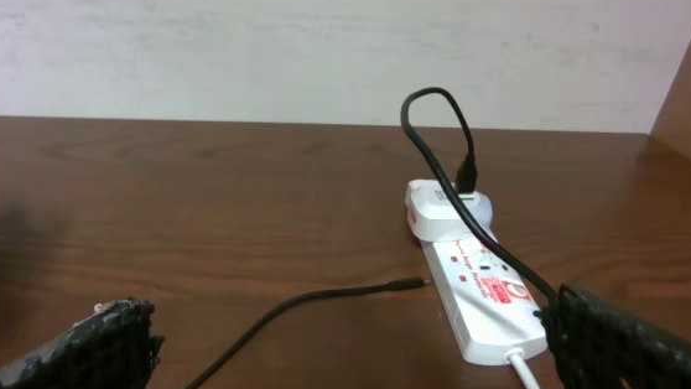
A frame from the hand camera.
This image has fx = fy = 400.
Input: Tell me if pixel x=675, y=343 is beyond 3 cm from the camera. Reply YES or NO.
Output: YES.
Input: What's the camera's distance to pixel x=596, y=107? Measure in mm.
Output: 625
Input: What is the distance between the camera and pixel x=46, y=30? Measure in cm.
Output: 51
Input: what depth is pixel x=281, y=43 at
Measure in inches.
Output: 21
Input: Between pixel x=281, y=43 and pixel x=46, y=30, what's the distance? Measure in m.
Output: 0.31
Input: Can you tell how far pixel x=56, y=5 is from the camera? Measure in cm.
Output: 50
